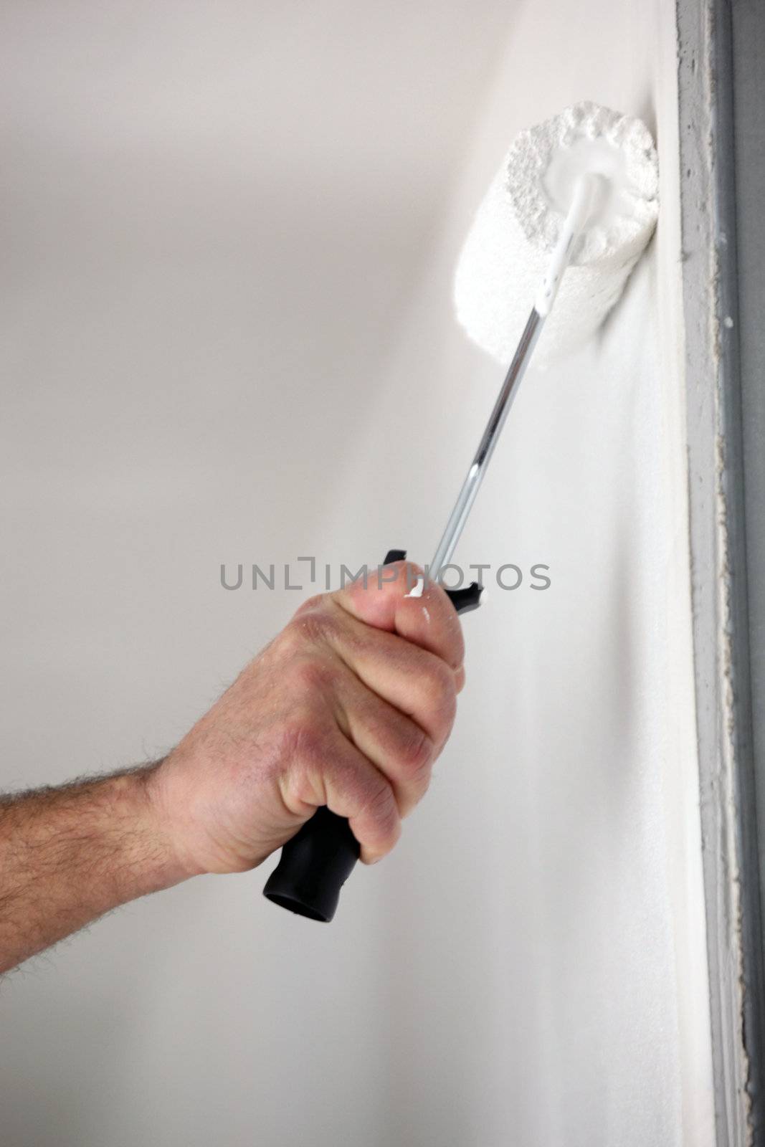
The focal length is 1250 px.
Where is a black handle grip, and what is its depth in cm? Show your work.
Position in the image: (332, 831)
Edges: (294, 911), (449, 591)
Size in pixels = √((449 − 294)² + (911 − 591)²) = 356 px
Real size ≈ 11.0 cm
Distance from the camera = focal length × real size ÷ size in pixels = 1250 × 11.0 ÷ 356 = 38.6 cm
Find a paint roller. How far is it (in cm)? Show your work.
Position in the image: (499, 269)
Edges: (298, 911), (608, 108)
Size in pixels = √((608 − 298)² + (911 − 108)²) = 861 px
Real size ≈ 29.3 cm
Distance from the camera = focal length × real size ÷ size in pixels = 1250 × 29.3 ÷ 861 = 42.5 cm
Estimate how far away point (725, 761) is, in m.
0.35
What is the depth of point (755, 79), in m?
0.38
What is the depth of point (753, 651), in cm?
35.4
